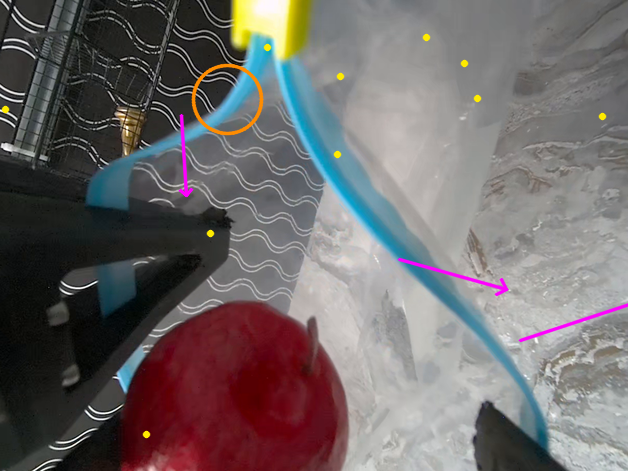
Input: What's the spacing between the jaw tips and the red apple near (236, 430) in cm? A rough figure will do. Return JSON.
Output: {"answer_cm": 2}
